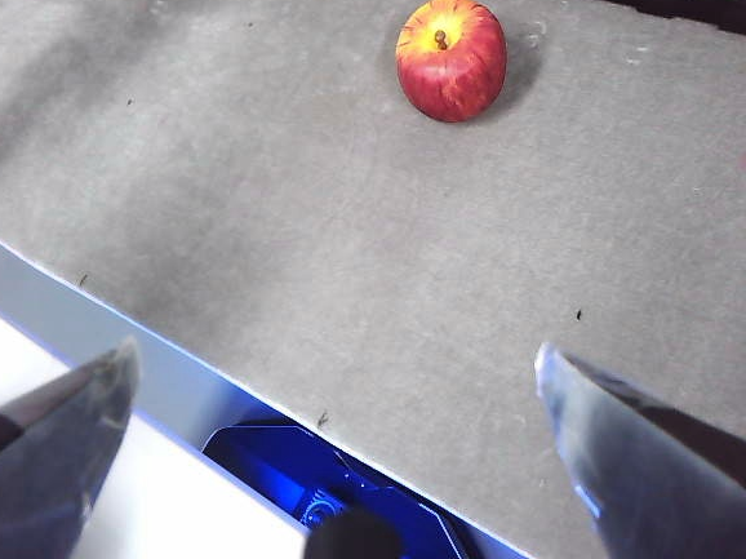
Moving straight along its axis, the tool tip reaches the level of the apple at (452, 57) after 250mm.
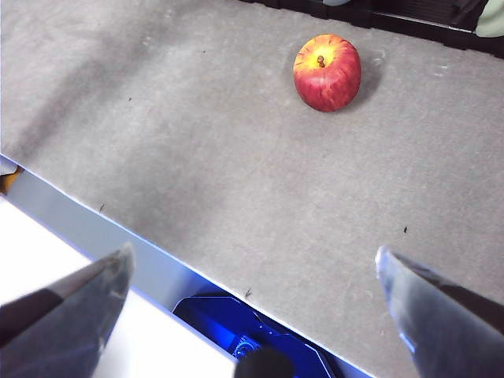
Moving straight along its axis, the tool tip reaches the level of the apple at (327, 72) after 249mm.
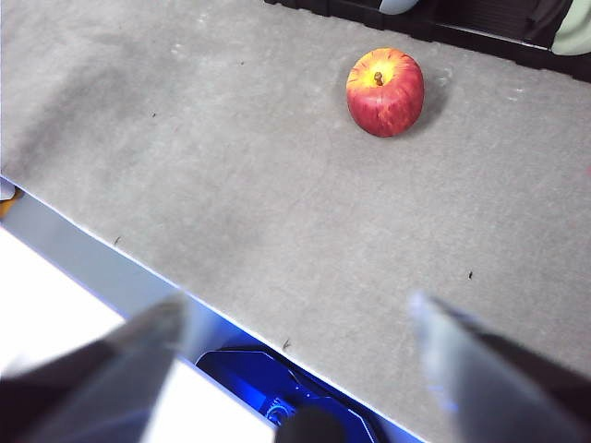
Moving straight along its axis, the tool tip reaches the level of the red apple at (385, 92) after 253mm.
